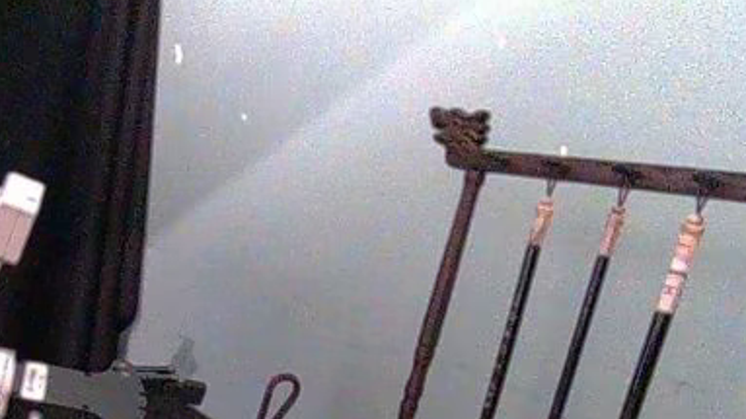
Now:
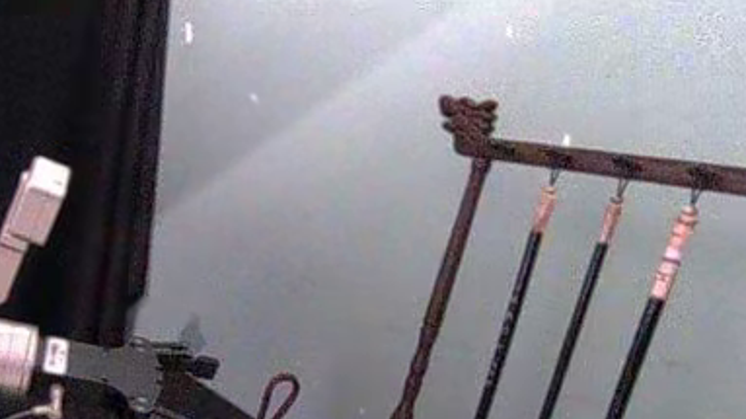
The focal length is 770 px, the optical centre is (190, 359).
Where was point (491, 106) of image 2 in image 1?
[484, 116]
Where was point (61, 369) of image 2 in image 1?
[40, 395]
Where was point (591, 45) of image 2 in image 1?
[586, 55]
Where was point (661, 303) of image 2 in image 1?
[668, 317]
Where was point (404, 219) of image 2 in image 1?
[397, 237]
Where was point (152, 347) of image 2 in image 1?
[137, 372]
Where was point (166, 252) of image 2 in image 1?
[156, 275]
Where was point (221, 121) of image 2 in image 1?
[210, 142]
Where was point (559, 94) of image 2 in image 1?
[555, 106]
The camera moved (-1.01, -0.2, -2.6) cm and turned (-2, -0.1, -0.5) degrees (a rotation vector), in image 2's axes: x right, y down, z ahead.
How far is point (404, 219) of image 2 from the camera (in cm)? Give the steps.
Match in image 1: (397, 237)
Lens distortion: small
Without the rotation = (397, 237) rotated by (2, 0.1, 0.5) degrees = (401, 211)
Disparity in y = 211 - 219 = -8 px, too small to triangulate
Estimated depth: about 74.4 cm
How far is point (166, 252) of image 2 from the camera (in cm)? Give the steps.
Match in image 1: (156, 275)
Lens distortion: small
Without the rotation = (156, 275) rotated by (2, 0.1, 0.5) degrees = (158, 247)
Disparity in x = 158 - 166 = -8 px, too small to triangulate
Estimated depth: about 113.0 cm
